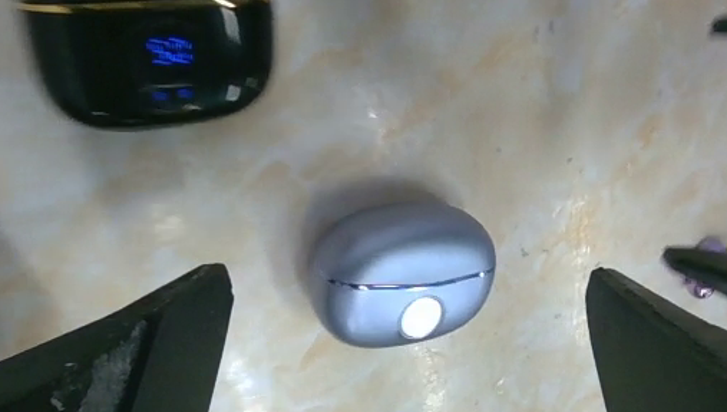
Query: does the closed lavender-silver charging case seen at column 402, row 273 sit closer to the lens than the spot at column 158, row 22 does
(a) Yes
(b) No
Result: (b)
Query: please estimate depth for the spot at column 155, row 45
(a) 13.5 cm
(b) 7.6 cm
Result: (a)
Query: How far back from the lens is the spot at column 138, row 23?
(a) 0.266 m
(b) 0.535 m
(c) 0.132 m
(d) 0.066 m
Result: (c)
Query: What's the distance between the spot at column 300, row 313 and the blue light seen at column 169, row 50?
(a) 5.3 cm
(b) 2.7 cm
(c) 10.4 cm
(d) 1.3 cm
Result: (c)
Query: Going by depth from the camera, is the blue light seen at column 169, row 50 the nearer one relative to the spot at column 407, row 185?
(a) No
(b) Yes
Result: (b)
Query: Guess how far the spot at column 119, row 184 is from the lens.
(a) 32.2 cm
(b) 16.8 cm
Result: (b)
